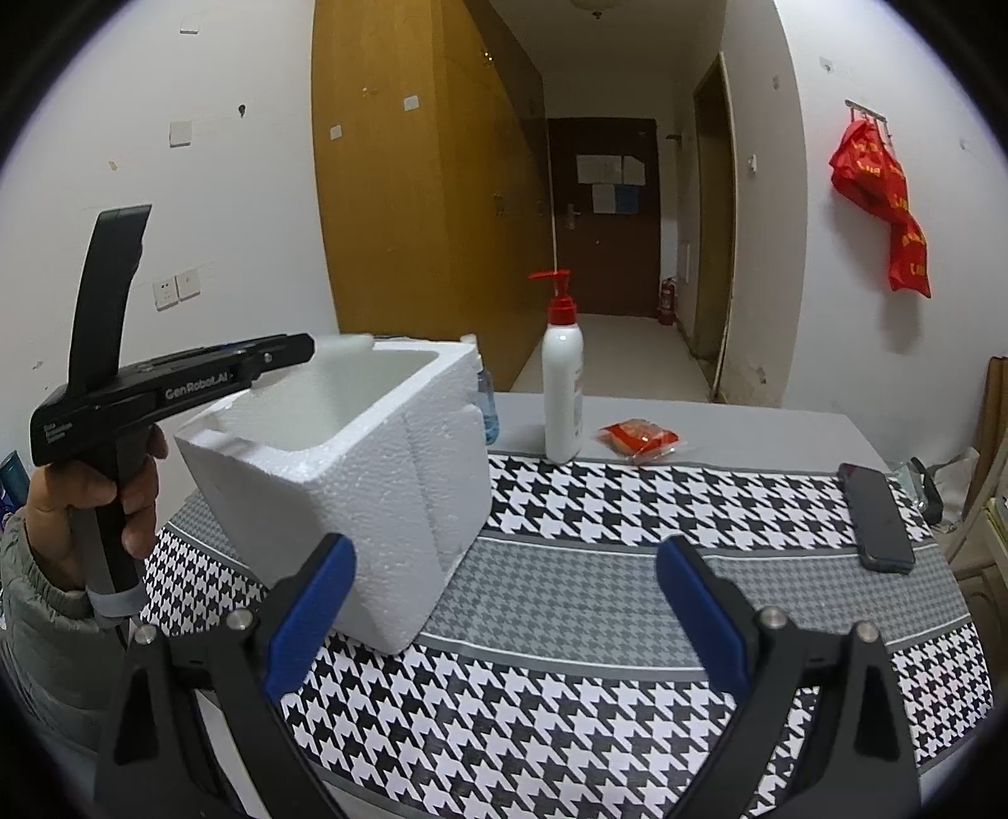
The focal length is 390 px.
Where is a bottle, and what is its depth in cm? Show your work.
Position in the image: (561, 342)
Edges: (542, 368), (582, 364)
Size in pixels = √((582 - 542)² + (368 - 364)²) = 40 px
Physical size ≈ 3.9 cm
Depth = focal length × physical size / size in pixels = 390 × 3.9 / 40 = 38.0 cm
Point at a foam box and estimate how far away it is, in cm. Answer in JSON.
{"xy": [362, 441], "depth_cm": 17.6}
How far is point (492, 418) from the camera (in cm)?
46.8
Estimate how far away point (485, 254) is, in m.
1.725
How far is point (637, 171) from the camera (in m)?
2.899
